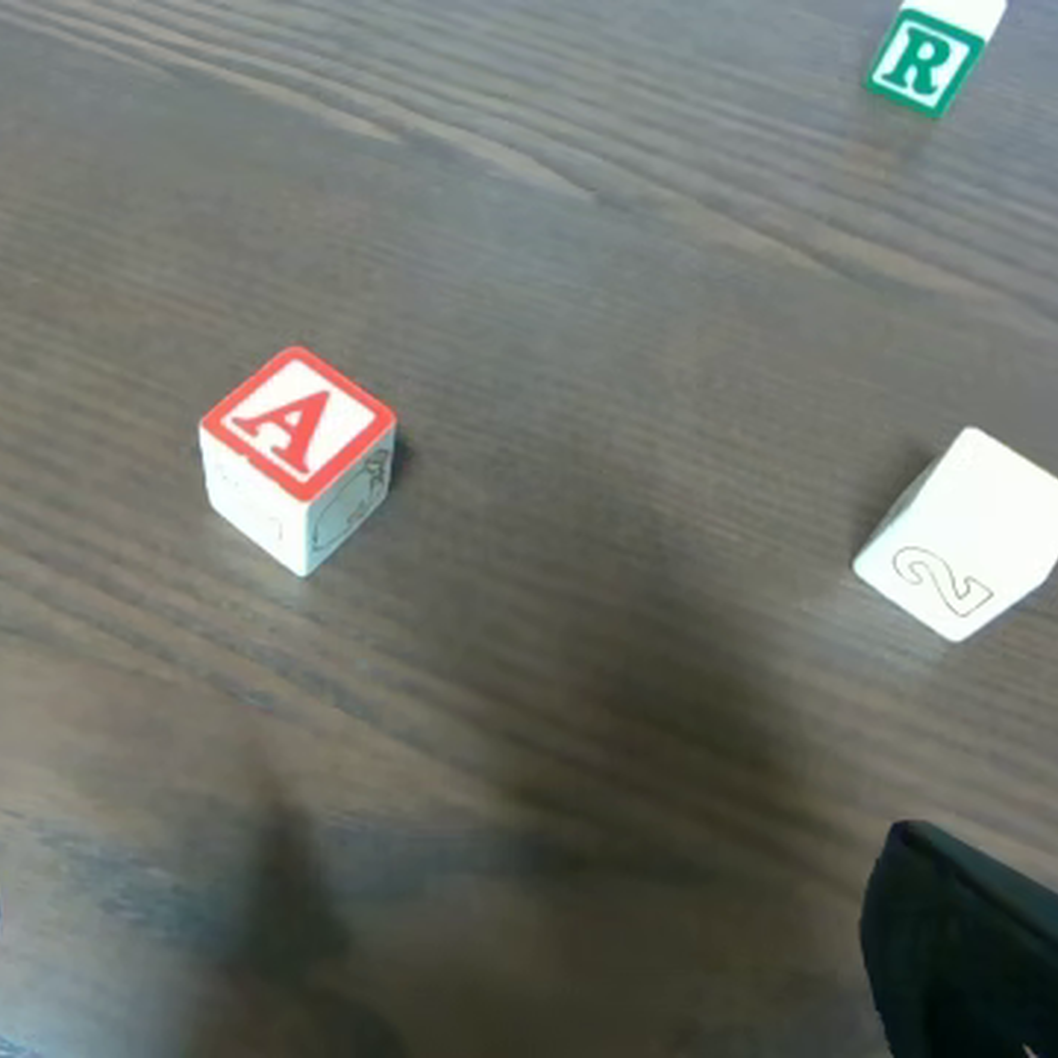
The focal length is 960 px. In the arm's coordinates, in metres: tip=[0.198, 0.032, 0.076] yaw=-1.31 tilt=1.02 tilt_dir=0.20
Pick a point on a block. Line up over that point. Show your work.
Block: pixel (965, 545)
Spot straight below the gripper: (358, 981)
Offset right in the image ≈ 0.123 m
Offset up in the image ≈ 0.084 m
Image right, in the arm's axes = (cos(yaw), sin(yaw)) = (cos(-1.31), sin(-1.31)) = (0.258, -0.966)
Image up, in the arm's axes = (-sin(yaw), cos(yaw)) = (0.966, 0.258)
Move = offset right × image right + offset up × image up = 0.123 × (0.258, -0.966) + 0.084 × (0.966, 0.258) = (0.113, -0.097) m
New position = tip + move = (0.198, 0.032) + (0.113, -0.097) = (0.311, -0.065) m
Length of the move = √(0.113² + (-0.097)²) = 0.149 m
Lined up already (within 0.02 m)? 0.149 ≥ 0.02, so no
